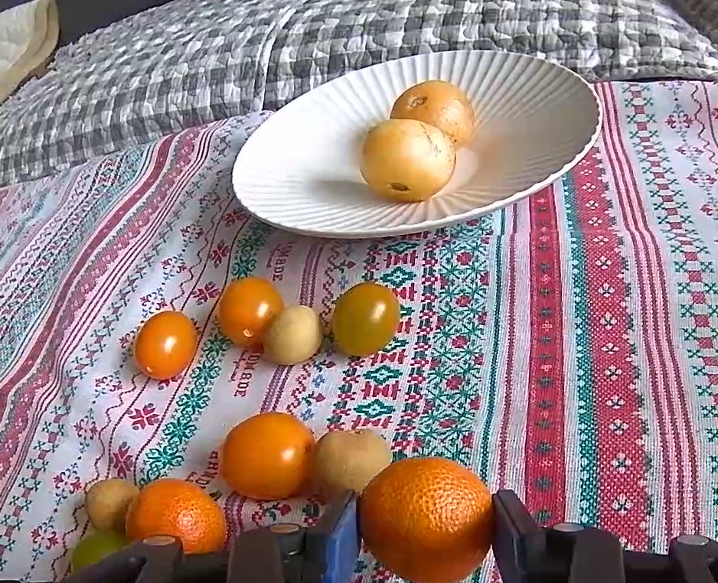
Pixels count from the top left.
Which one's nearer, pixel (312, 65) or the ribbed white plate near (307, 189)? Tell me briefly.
the ribbed white plate near (307, 189)

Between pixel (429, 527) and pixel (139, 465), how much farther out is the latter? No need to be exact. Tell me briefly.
Looks like 5 in.

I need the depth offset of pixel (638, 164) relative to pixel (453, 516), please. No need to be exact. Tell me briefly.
7 in behind.

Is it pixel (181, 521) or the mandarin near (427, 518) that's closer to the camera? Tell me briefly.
The mandarin near (427, 518) is the nearer one.

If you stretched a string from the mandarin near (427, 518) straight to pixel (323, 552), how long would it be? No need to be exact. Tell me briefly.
It's about 1 in.

